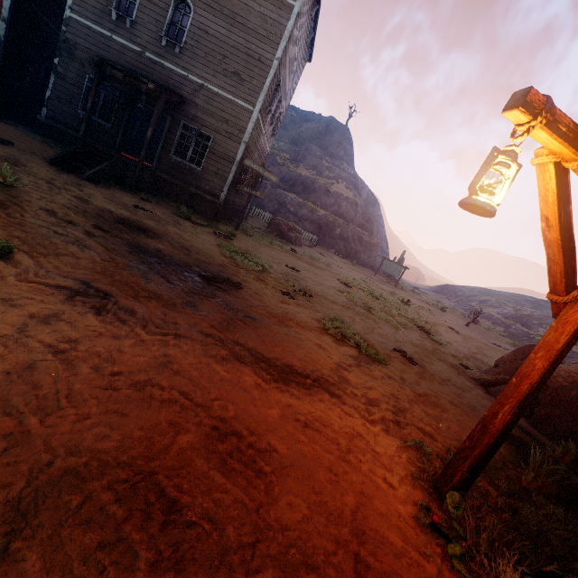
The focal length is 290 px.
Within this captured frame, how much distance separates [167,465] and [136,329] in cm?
165

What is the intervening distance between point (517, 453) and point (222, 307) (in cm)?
527

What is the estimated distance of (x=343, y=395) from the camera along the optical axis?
3836 mm

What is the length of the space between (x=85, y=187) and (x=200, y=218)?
4.59 metres

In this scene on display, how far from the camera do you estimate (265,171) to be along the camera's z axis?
12.7 metres

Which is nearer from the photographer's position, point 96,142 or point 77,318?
point 77,318

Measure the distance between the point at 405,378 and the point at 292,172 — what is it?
113ft

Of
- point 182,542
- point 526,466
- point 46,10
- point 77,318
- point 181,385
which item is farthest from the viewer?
point 46,10

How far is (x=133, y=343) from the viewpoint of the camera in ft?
9.56

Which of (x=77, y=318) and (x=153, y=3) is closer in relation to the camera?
(x=77, y=318)

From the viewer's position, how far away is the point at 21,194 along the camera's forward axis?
17.5ft

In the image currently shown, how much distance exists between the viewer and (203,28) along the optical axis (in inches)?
446

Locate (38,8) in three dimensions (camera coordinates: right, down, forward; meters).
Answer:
(-10.78, -12.06, 12.43)

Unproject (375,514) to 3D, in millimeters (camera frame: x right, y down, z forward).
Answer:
(690, 1802, 2311)

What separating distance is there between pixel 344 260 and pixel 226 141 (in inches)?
708

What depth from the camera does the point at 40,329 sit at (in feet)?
8.32

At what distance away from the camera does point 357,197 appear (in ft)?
137

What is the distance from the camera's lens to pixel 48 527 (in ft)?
4.52

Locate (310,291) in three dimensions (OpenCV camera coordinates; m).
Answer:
(0.67, 0.07, 9.18)

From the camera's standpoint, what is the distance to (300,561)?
5.68 ft

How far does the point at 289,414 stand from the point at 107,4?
16271mm

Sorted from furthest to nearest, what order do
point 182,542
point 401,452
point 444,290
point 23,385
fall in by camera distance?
point 444,290 → point 401,452 → point 23,385 → point 182,542
